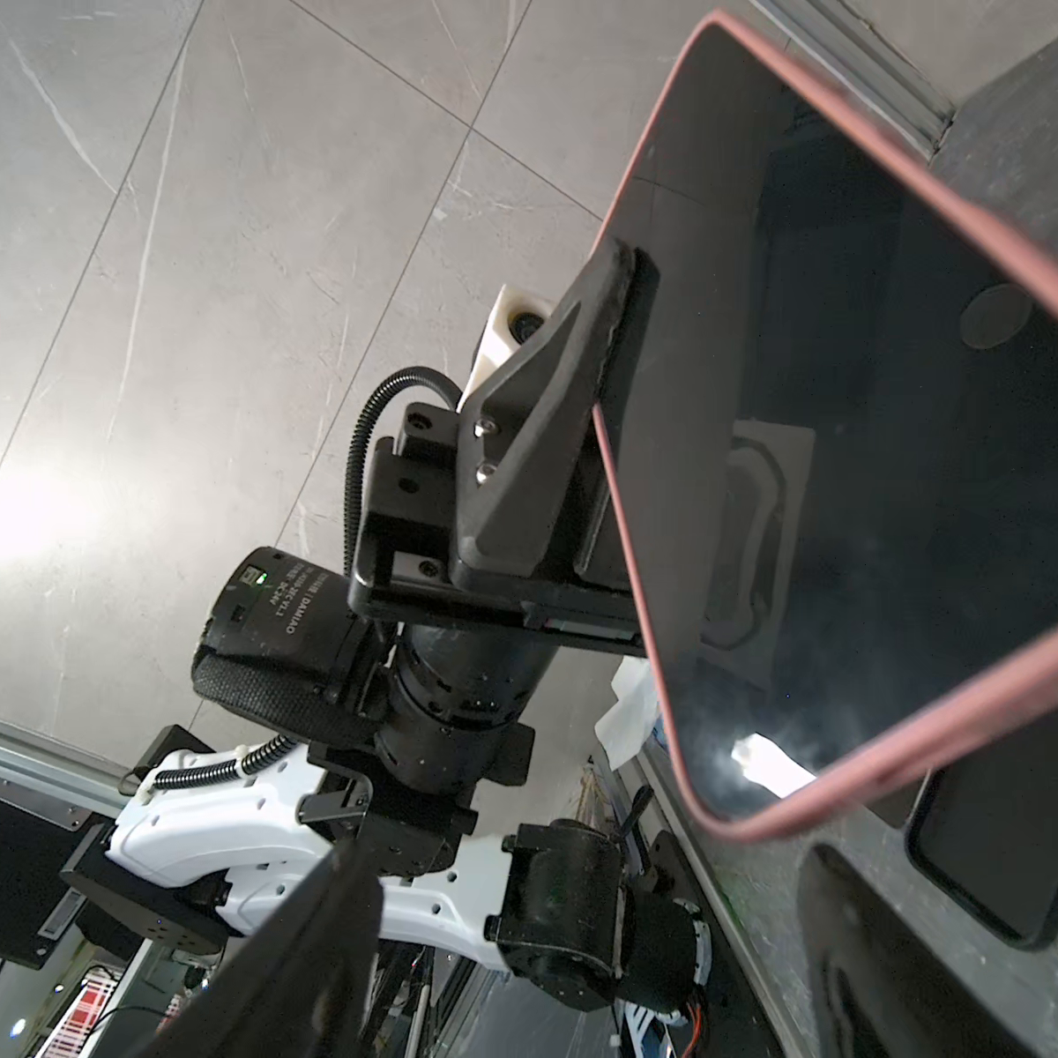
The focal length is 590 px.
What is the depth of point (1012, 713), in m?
0.054
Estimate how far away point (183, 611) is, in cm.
60.6
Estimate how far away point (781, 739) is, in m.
0.075
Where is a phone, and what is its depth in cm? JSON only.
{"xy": [942, 501], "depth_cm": 5.9}
